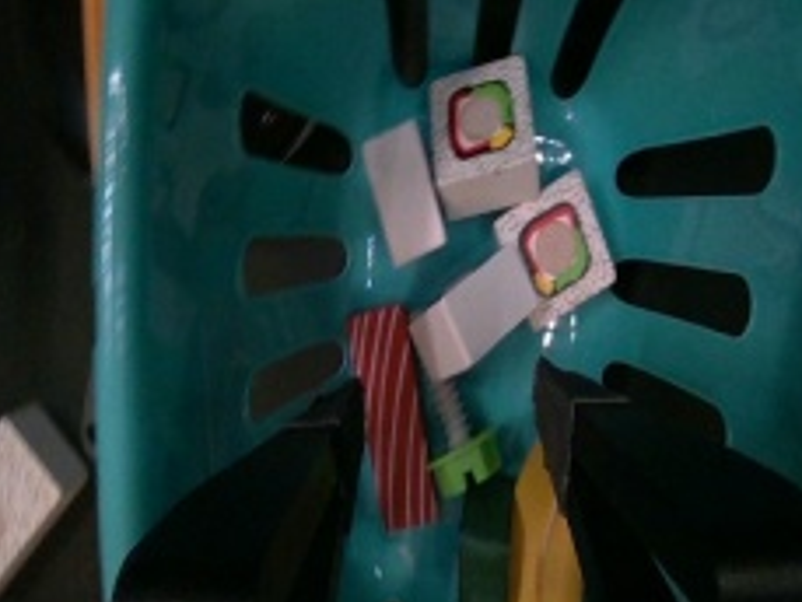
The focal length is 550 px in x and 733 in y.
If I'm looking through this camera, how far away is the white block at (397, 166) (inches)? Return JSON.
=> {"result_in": 9}
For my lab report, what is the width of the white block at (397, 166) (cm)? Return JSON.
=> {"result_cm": 2}
